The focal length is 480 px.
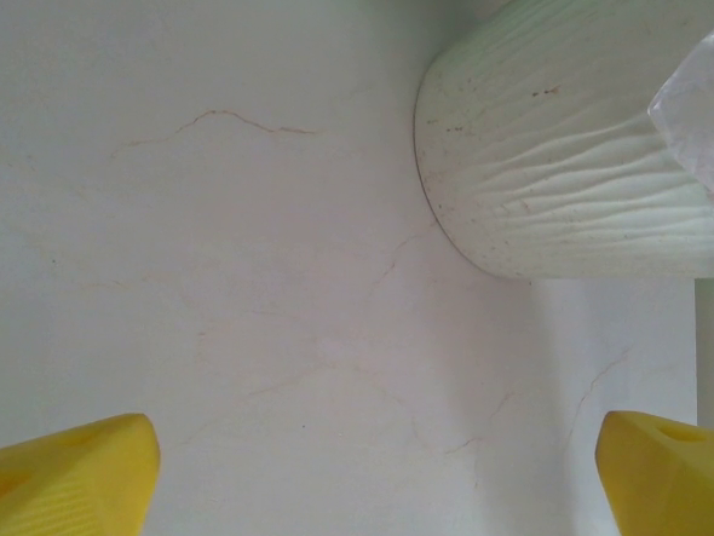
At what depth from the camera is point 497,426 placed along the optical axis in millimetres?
396

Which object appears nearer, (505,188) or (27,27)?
(27,27)

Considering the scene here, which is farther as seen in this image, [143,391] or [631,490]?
[143,391]

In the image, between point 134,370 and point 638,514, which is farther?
point 134,370

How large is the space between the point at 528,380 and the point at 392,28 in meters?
0.320

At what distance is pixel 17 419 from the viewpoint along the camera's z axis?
0.705 ft

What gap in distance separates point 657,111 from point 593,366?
1.144ft

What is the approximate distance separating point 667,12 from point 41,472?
0.274 metres

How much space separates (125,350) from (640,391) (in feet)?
1.811

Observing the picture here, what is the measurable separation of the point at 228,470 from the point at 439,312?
187 millimetres

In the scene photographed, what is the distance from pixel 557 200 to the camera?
0.261 m

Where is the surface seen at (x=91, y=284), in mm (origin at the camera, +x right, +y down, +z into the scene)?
(-130, 8, 236)

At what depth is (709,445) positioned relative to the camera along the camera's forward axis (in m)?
0.073

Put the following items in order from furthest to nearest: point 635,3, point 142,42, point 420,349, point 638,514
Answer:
1. point 420,349
2. point 142,42
3. point 635,3
4. point 638,514

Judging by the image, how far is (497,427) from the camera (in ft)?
1.299

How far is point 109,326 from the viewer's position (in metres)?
0.239

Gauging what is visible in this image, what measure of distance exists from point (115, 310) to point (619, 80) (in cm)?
27.3

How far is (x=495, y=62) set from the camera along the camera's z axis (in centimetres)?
30.2

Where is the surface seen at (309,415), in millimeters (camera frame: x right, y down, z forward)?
(-30, 92, 298)

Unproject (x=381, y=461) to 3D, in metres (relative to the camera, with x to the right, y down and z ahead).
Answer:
(0.017, 0.132, 0.326)

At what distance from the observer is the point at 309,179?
311mm

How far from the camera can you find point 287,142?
0.998 feet

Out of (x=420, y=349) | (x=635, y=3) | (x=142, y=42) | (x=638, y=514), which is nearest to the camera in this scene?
(x=638, y=514)
